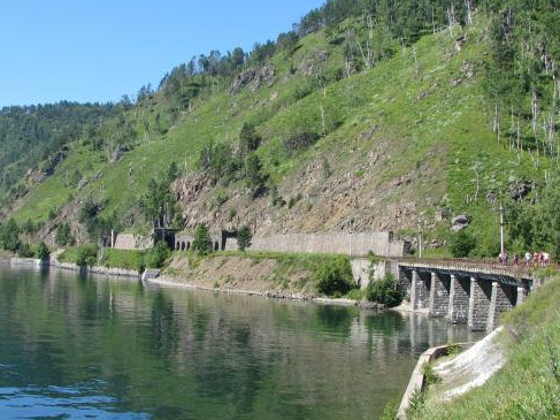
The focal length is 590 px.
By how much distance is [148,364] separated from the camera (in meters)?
39.7

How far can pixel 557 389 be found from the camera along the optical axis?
13.0 m

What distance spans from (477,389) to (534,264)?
40.7 metres

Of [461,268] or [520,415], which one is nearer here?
[520,415]

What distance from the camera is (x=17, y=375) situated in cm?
3584

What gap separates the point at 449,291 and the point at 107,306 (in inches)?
1664

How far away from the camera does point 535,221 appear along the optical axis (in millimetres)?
65995

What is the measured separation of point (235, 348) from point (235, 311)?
2550cm

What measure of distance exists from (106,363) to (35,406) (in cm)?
1025

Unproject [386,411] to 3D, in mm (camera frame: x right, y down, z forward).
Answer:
(3926, 7416, 21624)

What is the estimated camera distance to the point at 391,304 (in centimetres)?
7750

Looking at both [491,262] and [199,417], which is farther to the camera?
[491,262]

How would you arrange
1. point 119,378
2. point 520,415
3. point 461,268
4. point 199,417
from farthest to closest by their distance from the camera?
1. point 461,268
2. point 119,378
3. point 199,417
4. point 520,415

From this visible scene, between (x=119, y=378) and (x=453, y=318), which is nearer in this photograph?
(x=119, y=378)

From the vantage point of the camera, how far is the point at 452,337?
2104 inches

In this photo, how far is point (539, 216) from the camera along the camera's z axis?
64.7 metres

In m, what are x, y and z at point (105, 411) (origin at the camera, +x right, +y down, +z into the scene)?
(-8.79, 10.13, 28.97)

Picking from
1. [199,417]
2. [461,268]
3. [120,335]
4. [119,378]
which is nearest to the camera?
[199,417]

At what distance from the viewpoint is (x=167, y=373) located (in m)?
37.1

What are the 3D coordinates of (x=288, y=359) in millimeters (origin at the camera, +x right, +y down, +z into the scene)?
(565, 10814, 42239)

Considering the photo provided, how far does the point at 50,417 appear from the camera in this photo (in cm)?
2803

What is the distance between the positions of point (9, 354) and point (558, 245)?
5177 cm

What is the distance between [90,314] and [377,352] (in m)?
34.9
